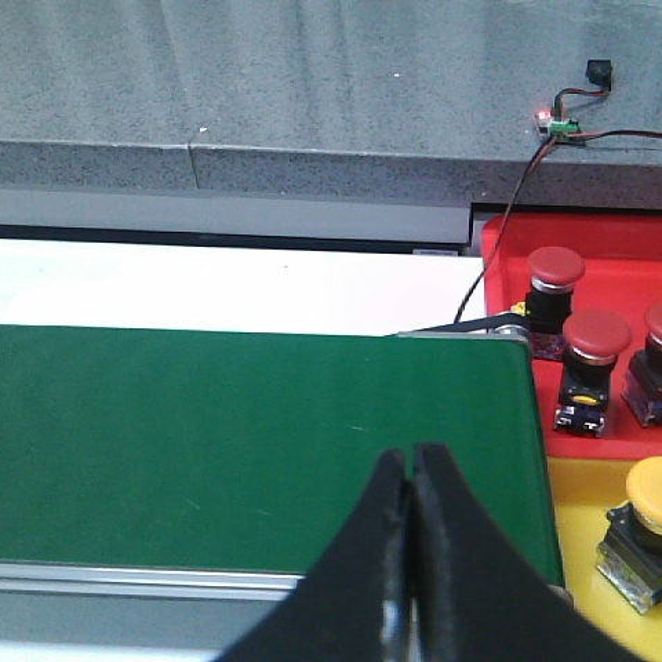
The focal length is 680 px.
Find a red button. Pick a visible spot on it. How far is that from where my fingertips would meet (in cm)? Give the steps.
Where the fingertips would meet: at (422, 501), depth: about 11.7 cm
Red button: at (595, 331), depth: about 38.5 cm
Ahead = object depth - fingertip depth = 38.5 - 11.7 = 26.8 cm
Right of the fingertips: about 10.4 cm
Down from the fingertips: about -2.3 cm
Total distance = sqrt(ahead^2 + right^2 + down^2) = sqrt(26.8^2 + 10.4^2 + (-2.3)^2) = 28.8 cm
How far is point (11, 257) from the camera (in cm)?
57.3
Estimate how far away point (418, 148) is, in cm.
52.3
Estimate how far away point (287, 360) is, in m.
0.376
